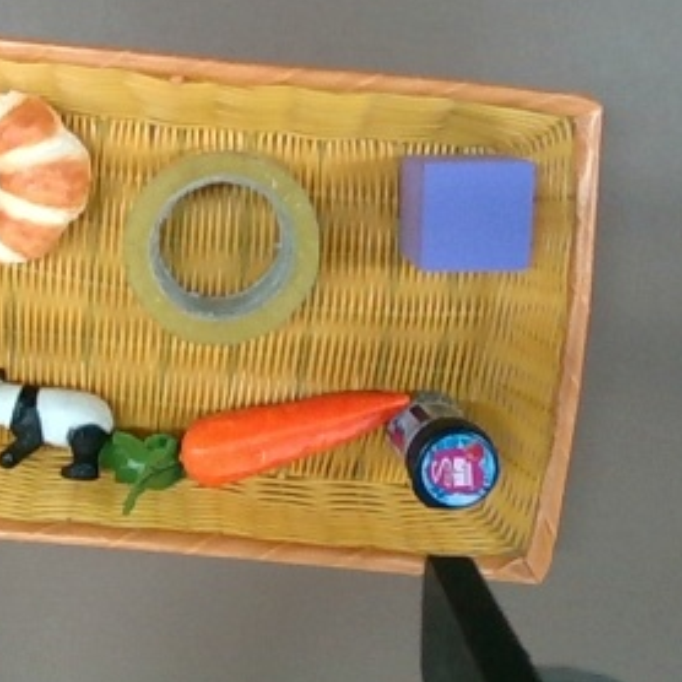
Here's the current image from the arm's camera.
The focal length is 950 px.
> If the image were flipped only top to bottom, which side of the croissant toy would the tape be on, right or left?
right
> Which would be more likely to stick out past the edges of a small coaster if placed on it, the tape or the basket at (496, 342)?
the basket
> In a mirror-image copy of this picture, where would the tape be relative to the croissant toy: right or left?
left
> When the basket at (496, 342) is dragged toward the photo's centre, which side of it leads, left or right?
left
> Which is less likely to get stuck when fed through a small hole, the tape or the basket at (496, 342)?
the tape
